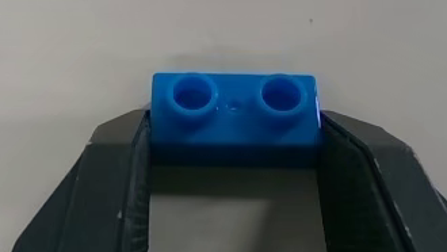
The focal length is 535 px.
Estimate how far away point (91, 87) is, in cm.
11.0
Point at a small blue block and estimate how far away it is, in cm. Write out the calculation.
Position in the image: (236, 118)
Endpoints: (150, 120), (320, 120)
Size in the image = 320 − 150 = 170 px
Physical size ≈ 3.2 cm
Distance = focal length × physical size / size in the image = 535 × 3.2 / 170 = 10.1 cm
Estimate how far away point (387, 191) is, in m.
0.07
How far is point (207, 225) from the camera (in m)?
0.10
